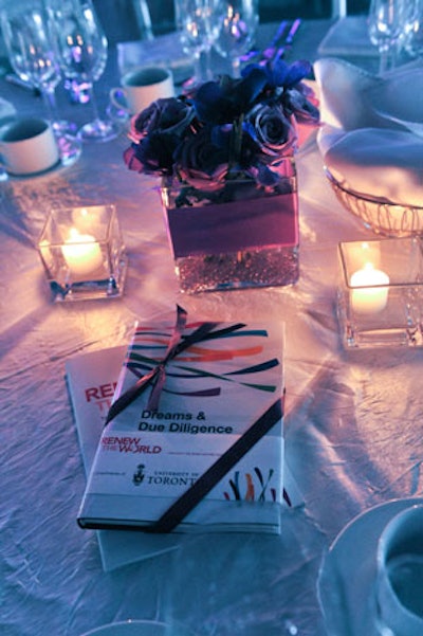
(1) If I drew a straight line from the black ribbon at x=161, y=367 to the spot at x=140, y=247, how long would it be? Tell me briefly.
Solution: Around 23.9cm, point to point.
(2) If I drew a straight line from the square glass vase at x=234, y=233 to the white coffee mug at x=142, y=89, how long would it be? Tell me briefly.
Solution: Around 37.8cm, point to point.
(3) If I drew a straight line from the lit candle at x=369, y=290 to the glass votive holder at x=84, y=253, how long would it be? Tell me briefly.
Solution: Around 27.5cm, point to point.
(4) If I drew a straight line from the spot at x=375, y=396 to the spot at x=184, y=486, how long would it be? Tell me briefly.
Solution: Around 18.8cm, point to point.
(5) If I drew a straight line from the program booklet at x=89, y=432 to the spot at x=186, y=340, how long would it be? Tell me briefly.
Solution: Around 11.5cm, point to point.
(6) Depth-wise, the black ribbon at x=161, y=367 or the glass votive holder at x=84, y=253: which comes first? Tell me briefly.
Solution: The black ribbon is the nearer one.
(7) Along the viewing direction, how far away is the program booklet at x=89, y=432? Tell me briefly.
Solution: It's roughly 79.0cm from the lens.
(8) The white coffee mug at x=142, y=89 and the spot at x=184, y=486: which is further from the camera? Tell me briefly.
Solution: The white coffee mug at x=142, y=89, I'd say.
